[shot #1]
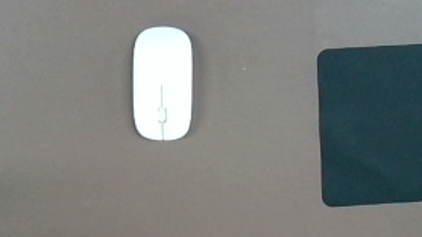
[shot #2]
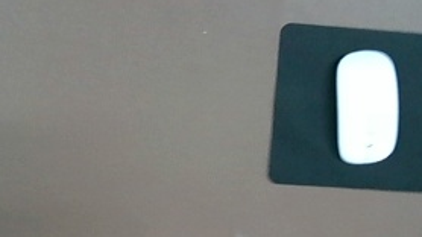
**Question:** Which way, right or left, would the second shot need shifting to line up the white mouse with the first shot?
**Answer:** left

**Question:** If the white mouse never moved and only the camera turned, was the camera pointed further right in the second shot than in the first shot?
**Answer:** no

